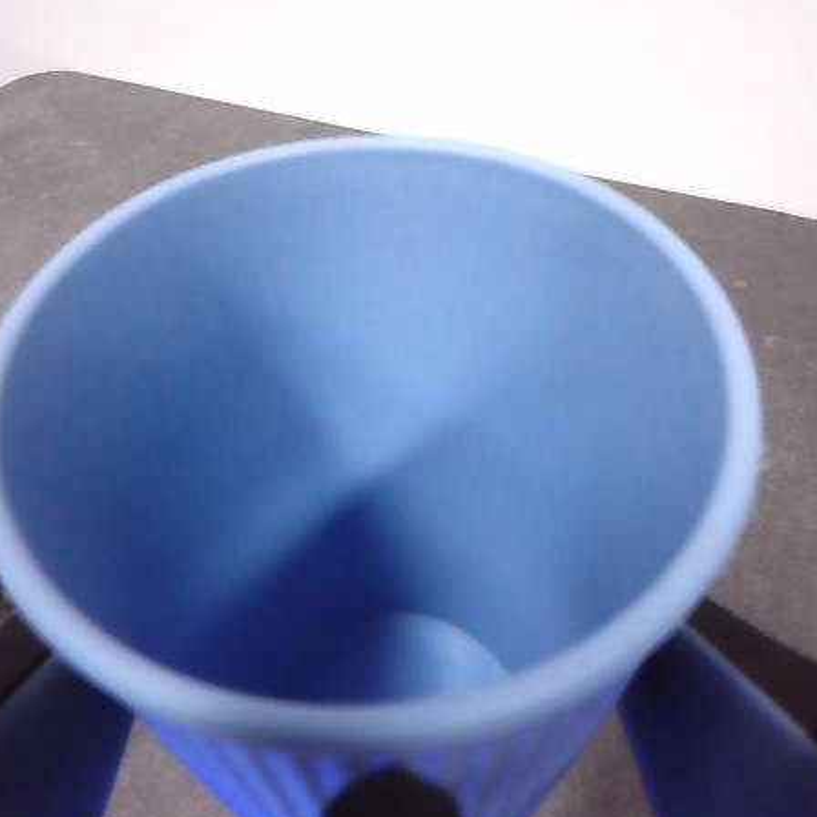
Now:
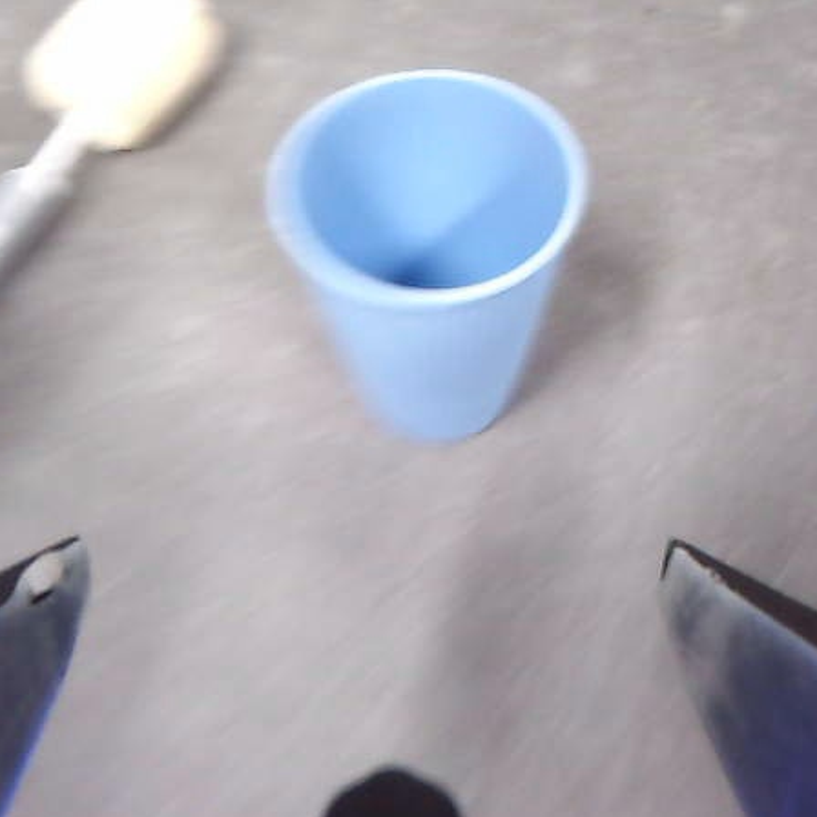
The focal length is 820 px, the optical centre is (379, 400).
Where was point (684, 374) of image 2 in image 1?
hidden
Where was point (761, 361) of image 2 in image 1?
hidden
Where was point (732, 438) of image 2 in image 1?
hidden
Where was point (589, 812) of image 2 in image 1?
out of view
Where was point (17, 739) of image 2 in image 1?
on the gripper
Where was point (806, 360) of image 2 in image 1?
hidden
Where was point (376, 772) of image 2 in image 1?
out of view
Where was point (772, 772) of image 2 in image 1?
on the gripper
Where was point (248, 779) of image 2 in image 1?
out of view
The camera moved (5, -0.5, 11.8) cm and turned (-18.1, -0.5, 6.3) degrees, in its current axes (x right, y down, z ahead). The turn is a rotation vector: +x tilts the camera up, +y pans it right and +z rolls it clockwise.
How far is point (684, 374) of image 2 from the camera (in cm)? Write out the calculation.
Match in image 1: hidden, so can't triangulate
Depth by eye ≈ 30.6 cm
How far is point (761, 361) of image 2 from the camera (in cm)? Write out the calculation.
Match in image 1: hidden, so can't triangulate
Depth by eye ≈ 30.6 cm
